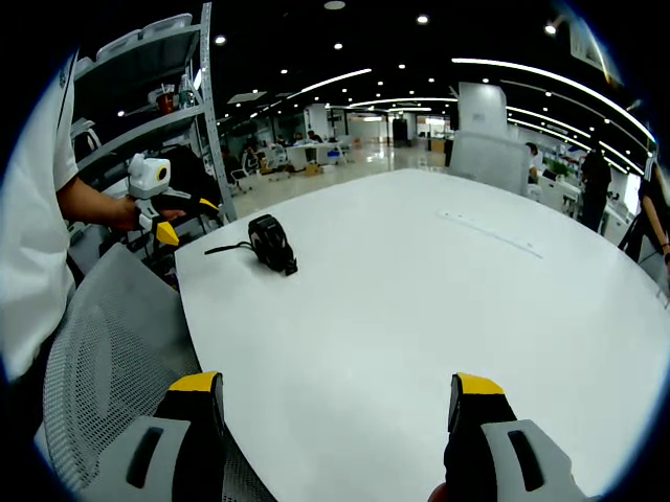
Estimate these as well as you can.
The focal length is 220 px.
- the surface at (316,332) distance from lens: 24.7cm.
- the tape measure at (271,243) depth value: 35.7cm.
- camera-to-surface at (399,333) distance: 23.4cm.
